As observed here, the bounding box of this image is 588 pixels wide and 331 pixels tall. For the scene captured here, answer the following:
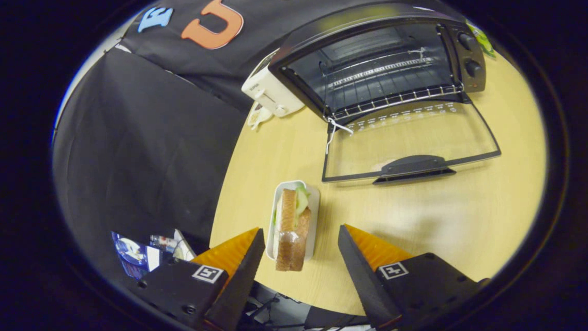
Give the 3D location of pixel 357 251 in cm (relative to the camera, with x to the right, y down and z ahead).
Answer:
(4.1, 6.5, 9.2)

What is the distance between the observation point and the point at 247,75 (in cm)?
66.1

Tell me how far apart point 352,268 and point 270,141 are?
40.1 cm

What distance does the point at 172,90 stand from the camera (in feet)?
2.073

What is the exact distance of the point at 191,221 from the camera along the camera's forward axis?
798 mm

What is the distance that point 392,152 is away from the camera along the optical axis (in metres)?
0.220

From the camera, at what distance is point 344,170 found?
26.2cm

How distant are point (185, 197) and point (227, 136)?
0.449 m

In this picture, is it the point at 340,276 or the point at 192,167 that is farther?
the point at 192,167

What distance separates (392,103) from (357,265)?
271 millimetres

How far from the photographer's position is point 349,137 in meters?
0.282

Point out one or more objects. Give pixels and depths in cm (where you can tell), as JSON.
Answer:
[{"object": "white toaster", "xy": [270, 91], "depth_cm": 35.4}, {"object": "sandwich", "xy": [292, 228], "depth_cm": 15.2}, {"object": "toaster oven", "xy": [379, 62]}, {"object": "pale wooden table", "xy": [431, 223], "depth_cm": 14.2}, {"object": "small white tray", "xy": [314, 202], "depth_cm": 25.3}]

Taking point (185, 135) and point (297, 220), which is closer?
point (297, 220)

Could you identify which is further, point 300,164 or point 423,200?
point 300,164

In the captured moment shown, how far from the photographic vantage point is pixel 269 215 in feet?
1.080

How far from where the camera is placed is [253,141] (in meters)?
0.510

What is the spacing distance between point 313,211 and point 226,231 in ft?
0.988

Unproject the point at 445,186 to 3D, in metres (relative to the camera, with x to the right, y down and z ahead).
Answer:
(0.189, 0.030, 0.147)
